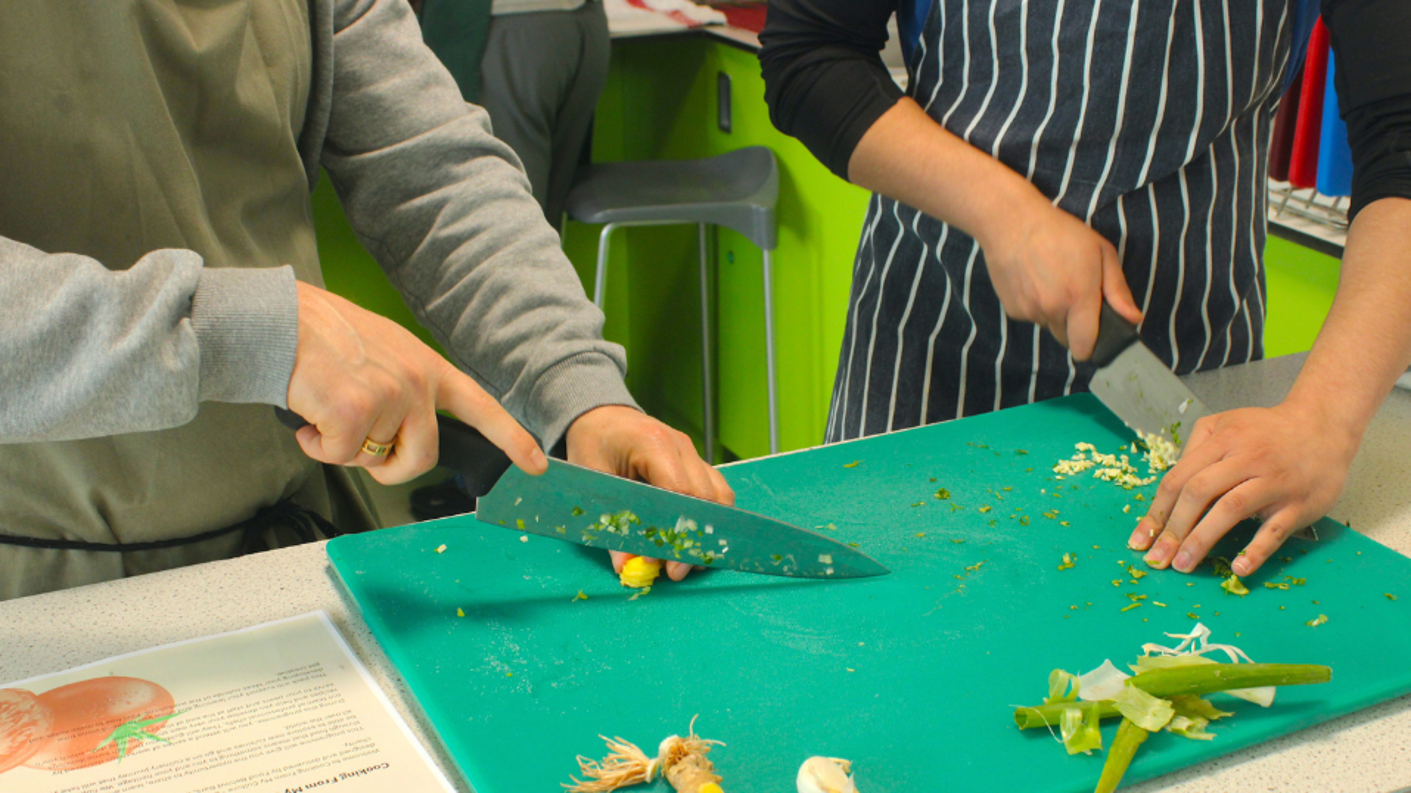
far object the spring onion slice @ (x=1113, y=768) vs the chef knife @ (x=628, y=516):
chef knife
camera-to-green onion piece @ (x=1227, y=678) distance (m):
0.813
Euclidean distance the green onion piece @ (x=1227, y=678) to the green cutting board @ (x=858, y=661) (m):
0.186
camera depth of the green cutting board (m):
0.868
pixel (x=451, y=243) depth value (m):
1.083
nearer to lens (pixel (x=1050, y=444) / pixel (x=158, y=696)):
pixel (x=158, y=696)
range the spring onion slice @ (x=1113, y=768) to pixel (x=936, y=720) (m):
0.094
pixel (x=936, y=720) depth value (m):
0.820
